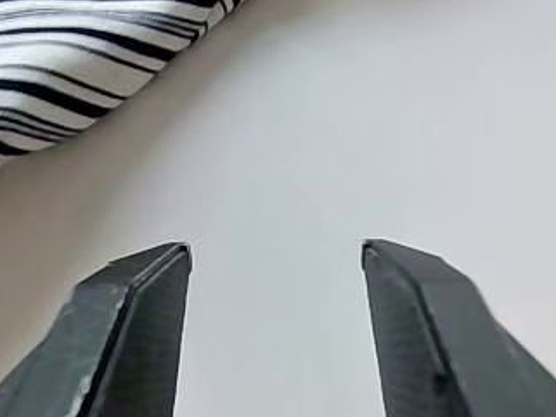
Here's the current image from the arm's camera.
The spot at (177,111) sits 16.0 centimetres from the camera.
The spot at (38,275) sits 13.3 centimetres from the camera.
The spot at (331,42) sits 18.5 centimetres from the camera.
